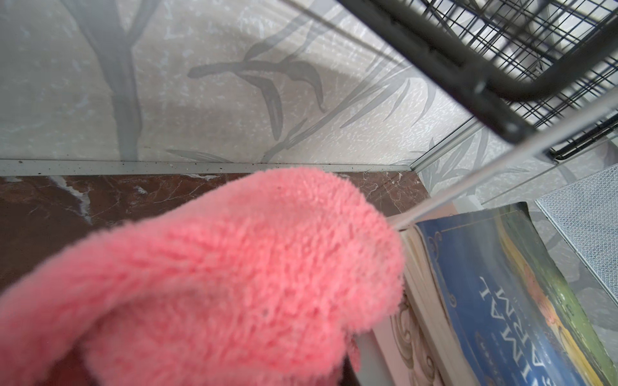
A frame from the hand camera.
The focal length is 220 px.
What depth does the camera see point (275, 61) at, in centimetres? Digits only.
26.7
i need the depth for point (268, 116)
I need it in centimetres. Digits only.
33.5
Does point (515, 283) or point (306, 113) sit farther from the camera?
point (306, 113)
